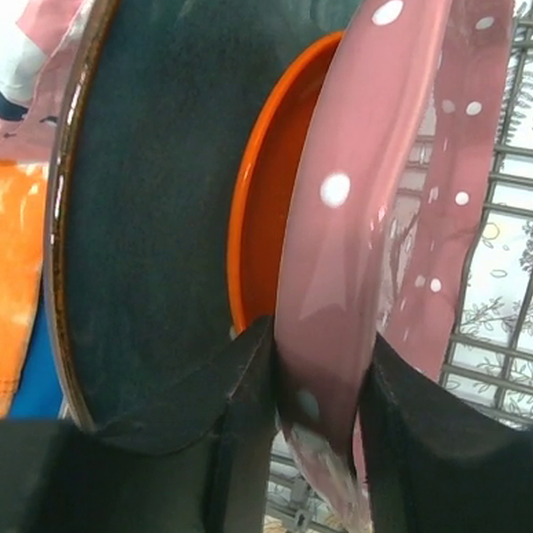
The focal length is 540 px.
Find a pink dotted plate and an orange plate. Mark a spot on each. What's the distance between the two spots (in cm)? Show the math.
Pink dotted plate: pixel (386, 211), depth ≈ 10.3 cm
Orange plate: pixel (269, 164), depth ≈ 17.0 cm
Offset in the image plane ≈ 3.5 cm
Depth offset = 17.0 - 10.3 = 6.7 cm
Straight-line distance = √(offset in the image plane² + depth offset²) = √(3.5² + 6.7²) = 7.6 cm
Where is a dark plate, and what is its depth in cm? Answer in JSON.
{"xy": [205, 13], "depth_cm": 13.0}
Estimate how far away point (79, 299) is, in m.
0.111
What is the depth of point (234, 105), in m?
0.154
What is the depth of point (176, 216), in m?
0.142
